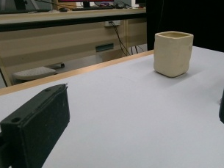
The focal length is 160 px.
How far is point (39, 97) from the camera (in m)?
0.074
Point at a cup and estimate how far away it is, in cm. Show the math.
Pixel: (173, 53)
Edge pixels: (153, 52), (190, 56)
Size in pixels = √((190 − 153)² + (56 − 52)²) = 37 px
Physical size ≈ 9.9 cm
Depth = focal length × physical size ÷ size in pixels = 160 × 9.9 ÷ 37 = 42.8 cm
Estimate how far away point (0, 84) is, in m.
1.213
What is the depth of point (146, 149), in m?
0.224
